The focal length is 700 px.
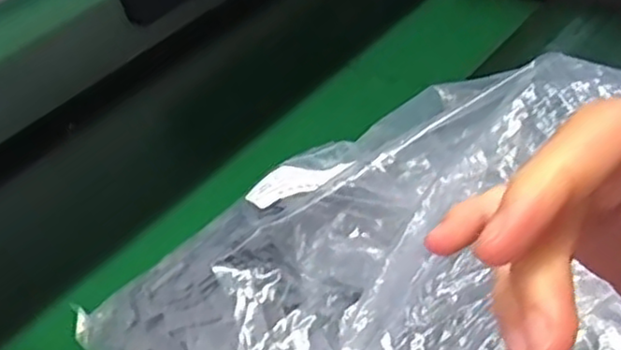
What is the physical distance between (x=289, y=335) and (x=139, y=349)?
10.5 centimetres

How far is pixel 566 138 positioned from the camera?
5.32 inches

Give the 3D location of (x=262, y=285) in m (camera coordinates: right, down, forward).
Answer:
(-0.026, 0.063, 0.399)

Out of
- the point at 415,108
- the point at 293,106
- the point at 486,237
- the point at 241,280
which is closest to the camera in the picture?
the point at 486,237

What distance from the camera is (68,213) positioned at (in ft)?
2.993

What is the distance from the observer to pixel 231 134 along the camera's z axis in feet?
2.788

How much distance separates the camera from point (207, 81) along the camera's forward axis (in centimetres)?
83.0

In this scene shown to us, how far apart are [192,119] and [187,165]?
0.061 m

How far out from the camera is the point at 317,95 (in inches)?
30.23

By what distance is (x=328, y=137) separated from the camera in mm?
734

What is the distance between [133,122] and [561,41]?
0.512 m

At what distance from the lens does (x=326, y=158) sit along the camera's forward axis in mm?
507

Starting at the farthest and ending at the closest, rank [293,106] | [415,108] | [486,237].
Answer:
[293,106]
[415,108]
[486,237]

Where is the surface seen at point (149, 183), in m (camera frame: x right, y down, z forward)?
(-0.199, 0.012, 0.900)

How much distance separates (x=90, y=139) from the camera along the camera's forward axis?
89.1cm

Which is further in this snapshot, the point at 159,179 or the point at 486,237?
the point at 159,179

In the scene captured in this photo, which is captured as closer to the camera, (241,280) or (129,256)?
(241,280)

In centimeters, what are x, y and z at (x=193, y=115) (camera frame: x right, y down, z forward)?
(-13.7, -7.0, 85.5)

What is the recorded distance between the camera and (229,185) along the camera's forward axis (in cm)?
80.2

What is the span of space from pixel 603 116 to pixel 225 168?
28.34 inches

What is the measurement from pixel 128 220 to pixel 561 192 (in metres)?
0.833

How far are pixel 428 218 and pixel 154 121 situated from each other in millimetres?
610

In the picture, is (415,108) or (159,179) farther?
(159,179)
